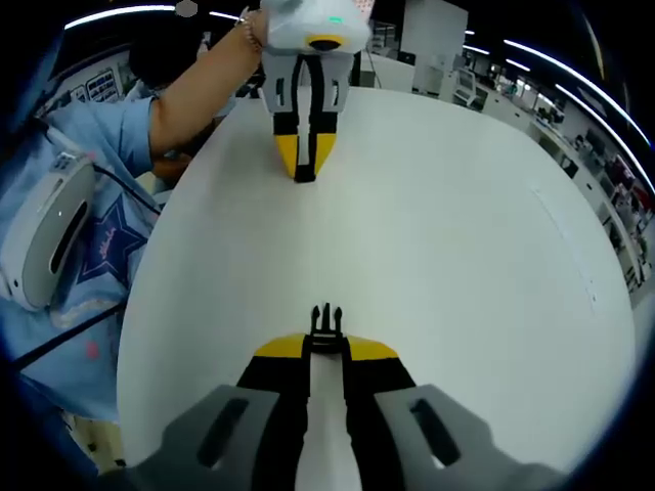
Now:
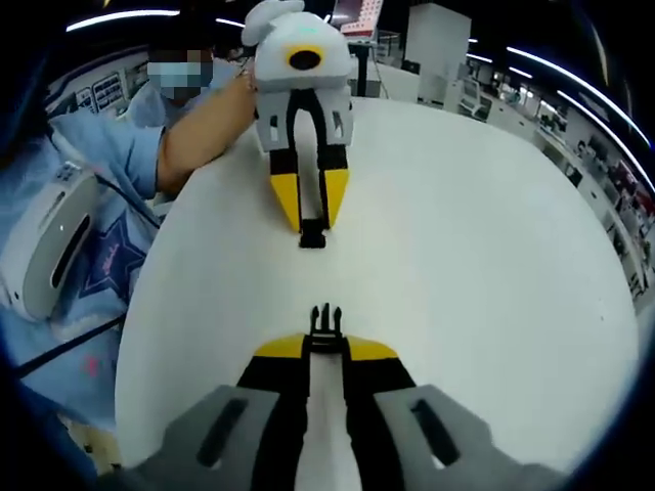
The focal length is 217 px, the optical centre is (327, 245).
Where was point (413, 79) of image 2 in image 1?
[409, 69]
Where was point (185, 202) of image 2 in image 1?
[184, 189]
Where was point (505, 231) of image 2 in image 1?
[500, 212]
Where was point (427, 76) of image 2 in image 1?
[422, 67]
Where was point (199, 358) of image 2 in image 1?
[199, 338]
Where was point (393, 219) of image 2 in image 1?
[389, 199]
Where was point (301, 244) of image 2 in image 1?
moved
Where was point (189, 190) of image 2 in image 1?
[188, 178]
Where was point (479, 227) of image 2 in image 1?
[474, 208]
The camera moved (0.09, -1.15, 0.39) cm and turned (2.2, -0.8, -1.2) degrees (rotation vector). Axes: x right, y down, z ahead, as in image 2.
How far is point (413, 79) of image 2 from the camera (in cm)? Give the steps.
Same point in image 1: (409, 69)
Lens distortion: too large to triangulate
Depth by eye ~ 138.0 cm
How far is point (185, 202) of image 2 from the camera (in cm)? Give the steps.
Same point in image 1: (184, 189)
Lens distortion: too large to triangulate
Depth by eye ~ 21.7 cm
